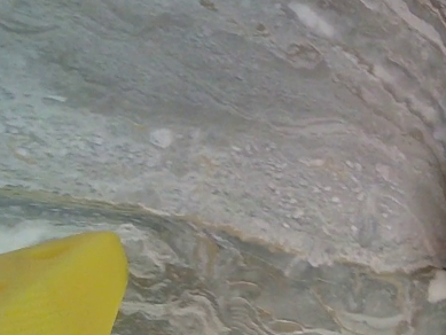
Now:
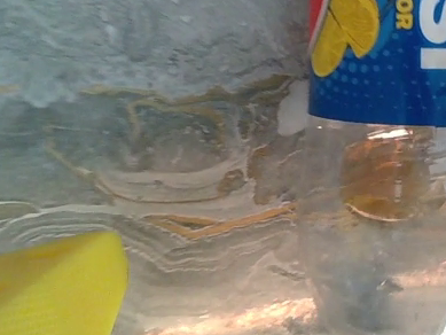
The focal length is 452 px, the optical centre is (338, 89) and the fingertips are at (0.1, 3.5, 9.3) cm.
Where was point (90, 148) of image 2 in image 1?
[334, 295]
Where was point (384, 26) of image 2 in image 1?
out of view
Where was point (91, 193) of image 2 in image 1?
[330, 323]
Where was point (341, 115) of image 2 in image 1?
out of view
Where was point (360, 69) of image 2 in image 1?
out of view
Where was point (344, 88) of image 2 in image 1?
out of view
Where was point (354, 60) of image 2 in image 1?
out of view
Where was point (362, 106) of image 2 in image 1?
out of view
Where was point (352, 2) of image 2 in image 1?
out of view
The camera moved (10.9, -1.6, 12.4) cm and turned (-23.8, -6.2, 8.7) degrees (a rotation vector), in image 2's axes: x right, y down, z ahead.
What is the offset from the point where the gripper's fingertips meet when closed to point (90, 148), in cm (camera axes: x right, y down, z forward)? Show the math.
Same point in image 1: (334, 295)
Lens distortion: small
With the camera's turn undone = (334, 295) rotated by (23.8, 6.2, -8.7) degrees = (397, 91)
Disparity in x = 397 - 90 = 307 px
Pixels from centre = 397 - 338 = 59 px
Depth = (focal length * move right - pixels from centre * move ahead) / disparity = (452 * 10.9 - 59 * 12.4) / 307 = (4926.8 - 731.6) / 307 = 4195.2 / 307 = 13.7 cm
Right of the camera = (x - centre x) * depth / focal length = (90 - 338) * 13.7 / 452 = -7.5 cm
Down from the camera = (y - centre y) * depth / focal length = (148 - 89) * 13.7 / 452 = 1.8 cm
From the fingertips = (right, down, depth) - fingertips = (-7.5, 1.8, 13.7) - (0.1, 3.5, 9.3) = (-7.6, -1.7, 4.4) cm
Between the fingers? no
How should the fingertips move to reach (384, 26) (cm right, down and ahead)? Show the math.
Same point in image 1: out of view, so can't triangulate
Depth ~ 9.6 cm
Right of the camera = (x - centre x) * depth / focal length = (384 - 338) * 9.6 / 452 = 1.0 cm
Down from the camera = (y - centre y) * depth / focal length = (26 - 89) * 9.6 / 452 = -1.3 cm
From the fingertips = (right, down, depth) - fingertips = (1.0, -1.3, 9.6) - (0.1, 3.5, 9.3) = (0.9, -4.8, 0.3) cm
Between the fingers? no
